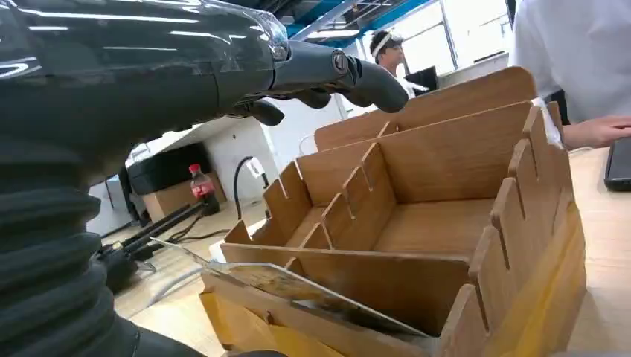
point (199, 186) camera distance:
863 mm
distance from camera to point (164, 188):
945 mm
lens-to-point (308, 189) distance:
309 mm
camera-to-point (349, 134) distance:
286 mm
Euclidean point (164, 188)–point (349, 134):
826 mm
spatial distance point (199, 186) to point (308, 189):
637 mm
